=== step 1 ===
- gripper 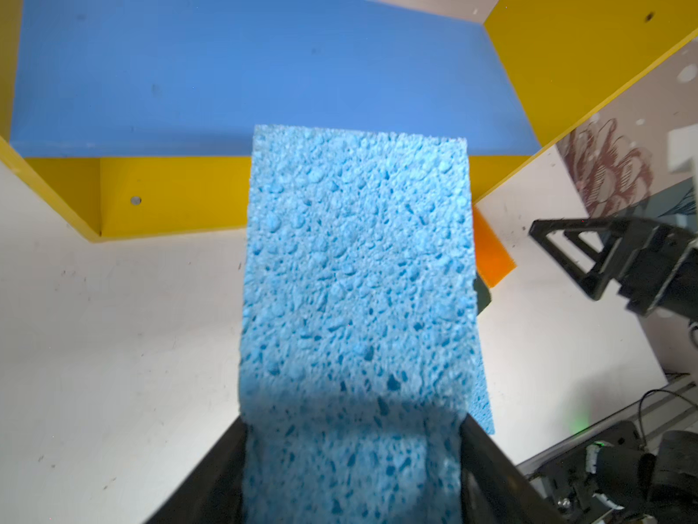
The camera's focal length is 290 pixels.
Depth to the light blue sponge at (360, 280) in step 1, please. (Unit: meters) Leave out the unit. 0.089
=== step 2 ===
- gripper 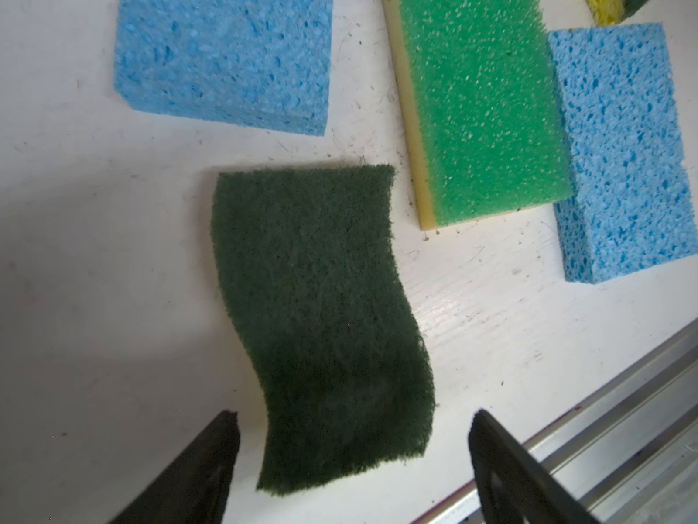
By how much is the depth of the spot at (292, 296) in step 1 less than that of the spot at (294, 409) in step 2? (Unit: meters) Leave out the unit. 0.020
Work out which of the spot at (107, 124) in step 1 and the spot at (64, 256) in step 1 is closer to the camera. spot at (107, 124) in step 1
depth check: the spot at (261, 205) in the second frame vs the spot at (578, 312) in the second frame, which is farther spot at (578, 312) in the second frame
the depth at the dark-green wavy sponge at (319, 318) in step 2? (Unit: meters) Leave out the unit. 0.108
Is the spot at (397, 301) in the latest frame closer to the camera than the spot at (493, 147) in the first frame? Yes
